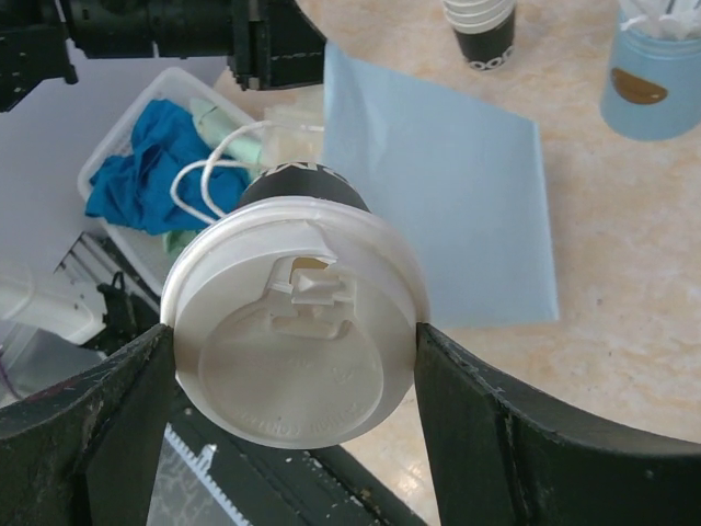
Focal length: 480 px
Find out if the surface at (x=687, y=424) is farther than 1 m from the camera
True or false?
Answer:
false
Please report the distance between the lens and the surface at (x=567, y=365). No need to be exact.
Answer:
0.52 m
What's the camera depth reading for the surface at (x=368, y=67)? No need to be exact.
Answer:
0.40 m
